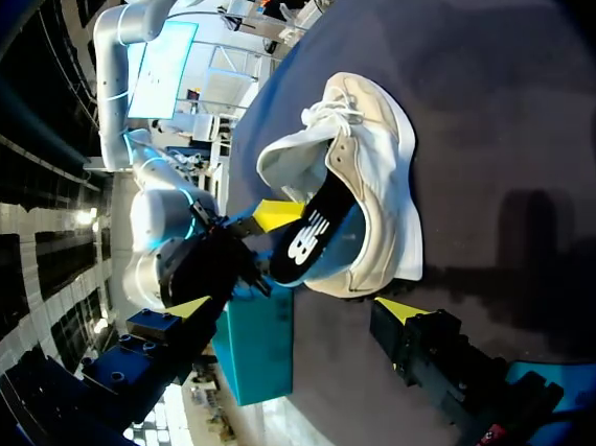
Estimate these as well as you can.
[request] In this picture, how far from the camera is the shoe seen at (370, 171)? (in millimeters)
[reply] 186 millimeters
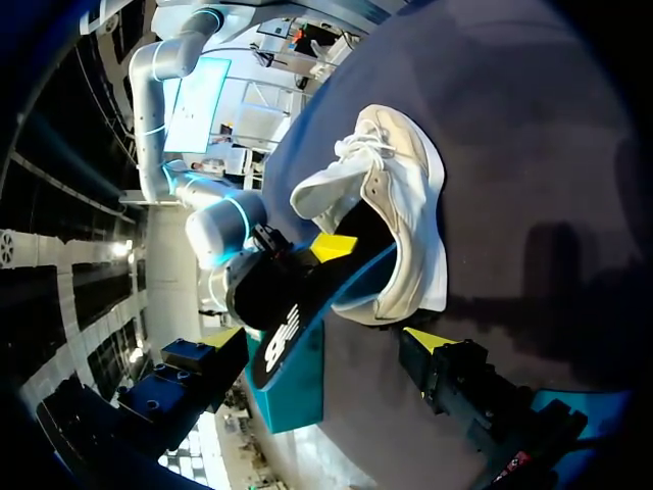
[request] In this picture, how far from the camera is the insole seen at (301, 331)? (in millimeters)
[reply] 151 millimeters
